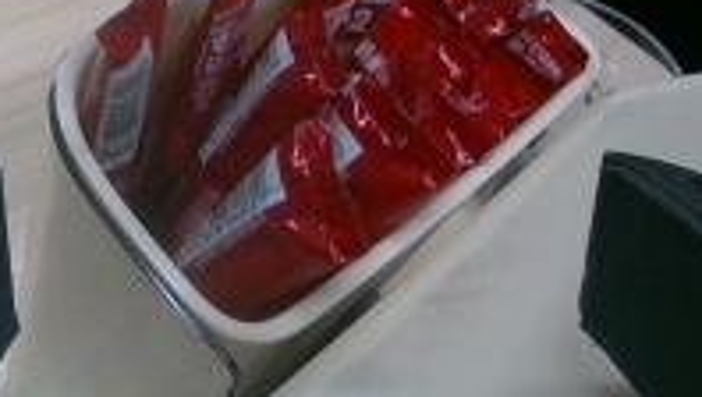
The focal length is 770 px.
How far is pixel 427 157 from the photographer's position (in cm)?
15.1

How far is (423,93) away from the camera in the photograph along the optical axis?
0.522 feet

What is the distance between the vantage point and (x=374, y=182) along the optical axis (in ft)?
0.494

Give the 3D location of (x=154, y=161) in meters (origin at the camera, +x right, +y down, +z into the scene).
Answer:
(-0.046, -0.009, 0.177)

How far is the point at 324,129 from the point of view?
13.7 cm

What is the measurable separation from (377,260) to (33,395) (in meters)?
0.107

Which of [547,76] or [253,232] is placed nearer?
[253,232]

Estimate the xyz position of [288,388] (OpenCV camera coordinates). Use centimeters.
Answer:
(-1.1, 3.3, 13.6)

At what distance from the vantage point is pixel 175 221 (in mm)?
177

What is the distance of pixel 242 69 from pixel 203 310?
0.067m

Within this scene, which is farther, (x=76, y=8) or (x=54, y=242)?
(x=76, y=8)

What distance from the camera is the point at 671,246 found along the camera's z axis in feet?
0.289

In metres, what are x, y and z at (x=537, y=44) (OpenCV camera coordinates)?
(0.052, -0.044, 0.228)

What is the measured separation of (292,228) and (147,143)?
5.2cm

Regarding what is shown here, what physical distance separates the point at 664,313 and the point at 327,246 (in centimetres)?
5.6

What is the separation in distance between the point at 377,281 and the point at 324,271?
21 millimetres

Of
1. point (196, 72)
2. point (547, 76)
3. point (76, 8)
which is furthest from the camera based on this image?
point (76, 8)

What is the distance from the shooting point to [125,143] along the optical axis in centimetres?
15.0

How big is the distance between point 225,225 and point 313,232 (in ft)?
0.068

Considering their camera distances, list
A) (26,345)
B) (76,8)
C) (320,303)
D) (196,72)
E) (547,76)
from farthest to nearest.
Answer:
(76,8) → (547,76) → (26,345) → (196,72) → (320,303)

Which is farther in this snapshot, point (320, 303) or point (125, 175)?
point (125, 175)

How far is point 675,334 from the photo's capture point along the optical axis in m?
0.089

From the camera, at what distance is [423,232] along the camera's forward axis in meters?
0.159
